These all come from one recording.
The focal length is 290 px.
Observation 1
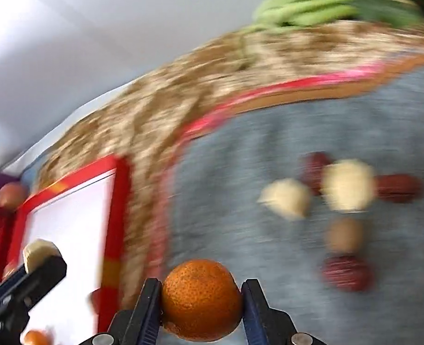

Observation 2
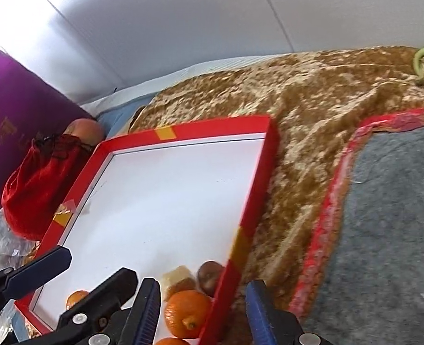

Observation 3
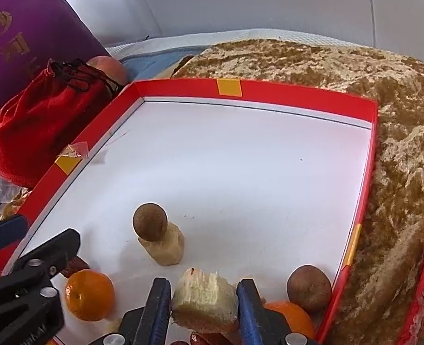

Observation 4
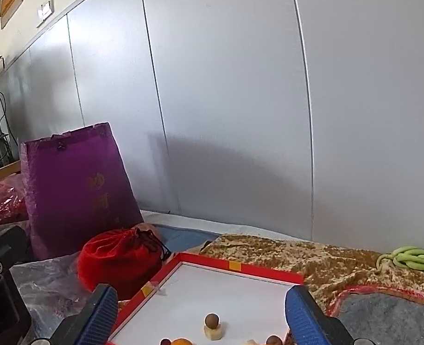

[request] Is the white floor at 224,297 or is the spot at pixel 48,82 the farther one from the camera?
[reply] the spot at pixel 48,82
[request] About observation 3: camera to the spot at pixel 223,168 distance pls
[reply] around 22.2 cm
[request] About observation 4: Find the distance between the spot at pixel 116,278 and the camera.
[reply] around 46.9 cm
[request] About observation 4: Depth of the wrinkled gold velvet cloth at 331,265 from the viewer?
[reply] around 50.6 cm
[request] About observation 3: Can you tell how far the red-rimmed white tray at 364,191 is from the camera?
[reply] around 15.0 cm
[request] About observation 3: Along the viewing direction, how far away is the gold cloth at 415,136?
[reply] around 18.1 cm
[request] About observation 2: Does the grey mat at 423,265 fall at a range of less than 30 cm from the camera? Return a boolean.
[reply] true
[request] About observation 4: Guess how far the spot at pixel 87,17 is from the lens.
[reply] around 79.0 cm
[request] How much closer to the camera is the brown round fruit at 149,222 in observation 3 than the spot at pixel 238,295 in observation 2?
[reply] 2.7 cm
